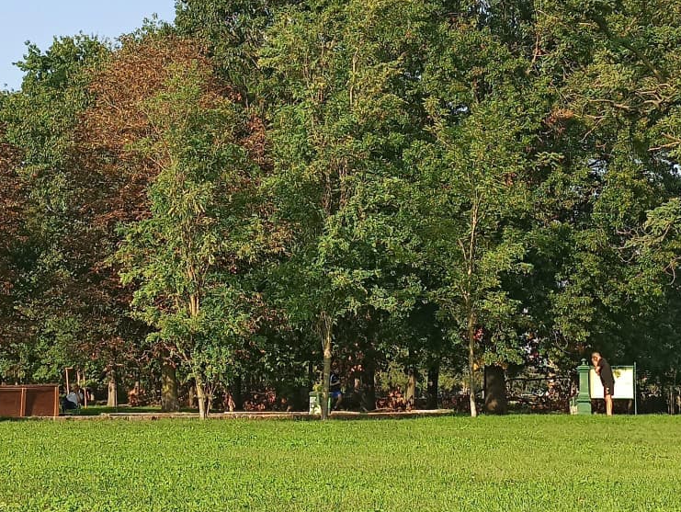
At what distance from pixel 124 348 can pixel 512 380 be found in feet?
52.4

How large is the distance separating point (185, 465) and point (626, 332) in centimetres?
2633

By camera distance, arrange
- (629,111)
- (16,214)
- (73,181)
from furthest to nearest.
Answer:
1. (73,181)
2. (16,214)
3. (629,111)

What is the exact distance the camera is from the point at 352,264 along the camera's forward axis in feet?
94.8

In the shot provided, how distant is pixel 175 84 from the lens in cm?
2827

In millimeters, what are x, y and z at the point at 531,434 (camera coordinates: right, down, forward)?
(3888, 3629, 21241)

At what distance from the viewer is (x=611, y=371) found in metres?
33.7

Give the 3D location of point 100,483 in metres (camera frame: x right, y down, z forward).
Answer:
(-2.65, 2.51, 11.42)

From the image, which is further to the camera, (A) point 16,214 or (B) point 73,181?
(B) point 73,181

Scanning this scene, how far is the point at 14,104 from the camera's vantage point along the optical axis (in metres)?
47.6

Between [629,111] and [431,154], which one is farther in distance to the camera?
[431,154]

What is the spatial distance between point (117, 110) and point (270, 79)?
19.4 ft

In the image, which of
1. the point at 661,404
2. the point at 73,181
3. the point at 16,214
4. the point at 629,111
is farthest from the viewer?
the point at 661,404

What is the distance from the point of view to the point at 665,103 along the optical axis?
25520 millimetres

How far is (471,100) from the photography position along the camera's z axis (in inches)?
1413

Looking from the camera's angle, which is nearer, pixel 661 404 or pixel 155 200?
pixel 155 200

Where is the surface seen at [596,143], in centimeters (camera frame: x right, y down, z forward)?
(875, -383, 3578)

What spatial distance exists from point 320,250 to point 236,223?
2.60 metres

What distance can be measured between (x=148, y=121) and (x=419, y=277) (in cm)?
976

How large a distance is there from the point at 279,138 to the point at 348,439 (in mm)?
11878

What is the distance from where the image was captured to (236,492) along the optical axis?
10646 mm

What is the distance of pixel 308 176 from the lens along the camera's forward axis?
28.6 meters

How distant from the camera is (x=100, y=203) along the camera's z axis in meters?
37.2
